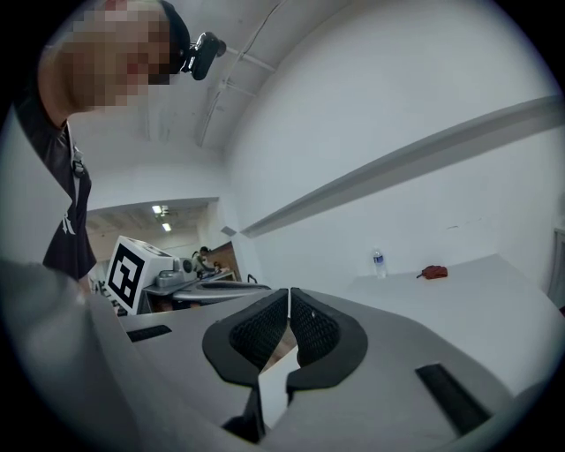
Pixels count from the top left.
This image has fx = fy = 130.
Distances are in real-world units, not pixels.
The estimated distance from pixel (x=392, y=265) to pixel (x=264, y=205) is 1.1 m.
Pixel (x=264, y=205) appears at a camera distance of 1.3 m.
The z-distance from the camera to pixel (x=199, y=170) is 1.6 m.
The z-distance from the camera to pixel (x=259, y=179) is 1.3 m.
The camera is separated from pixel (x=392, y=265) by 0.7 m.
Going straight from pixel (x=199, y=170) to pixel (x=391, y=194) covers 2.1 m.
